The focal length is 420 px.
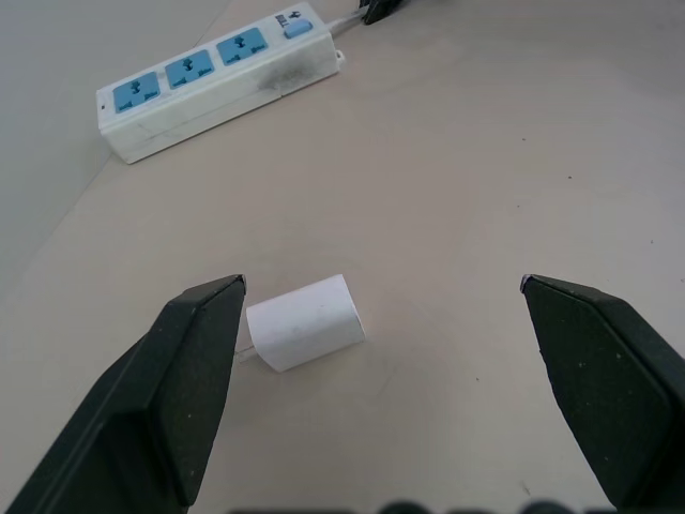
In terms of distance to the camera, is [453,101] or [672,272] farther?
[453,101]

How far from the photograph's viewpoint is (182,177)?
292mm

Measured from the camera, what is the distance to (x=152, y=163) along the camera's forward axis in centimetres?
30.8

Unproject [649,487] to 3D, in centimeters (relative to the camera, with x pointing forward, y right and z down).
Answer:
(6.3, 4.6, 3.5)

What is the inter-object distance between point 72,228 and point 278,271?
0.164m

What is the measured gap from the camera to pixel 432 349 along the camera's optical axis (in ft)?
0.637

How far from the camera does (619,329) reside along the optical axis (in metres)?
0.069

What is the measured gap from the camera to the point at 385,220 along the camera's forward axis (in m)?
0.238

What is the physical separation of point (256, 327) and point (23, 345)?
16.4cm

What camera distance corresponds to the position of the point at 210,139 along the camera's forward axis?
12.07 inches

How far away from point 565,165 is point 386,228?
0.106 meters

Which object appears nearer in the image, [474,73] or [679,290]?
[679,290]

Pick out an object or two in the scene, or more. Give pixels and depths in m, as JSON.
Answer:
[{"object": "white charger", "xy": [305, 322], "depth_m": 0.185}]

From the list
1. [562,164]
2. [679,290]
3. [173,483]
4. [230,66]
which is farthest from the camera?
[230,66]

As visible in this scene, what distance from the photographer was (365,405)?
0.613 feet

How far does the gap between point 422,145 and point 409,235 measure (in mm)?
67

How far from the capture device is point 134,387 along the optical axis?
0.197 ft

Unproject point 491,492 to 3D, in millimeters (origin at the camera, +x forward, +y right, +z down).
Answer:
(150, 54, 84)
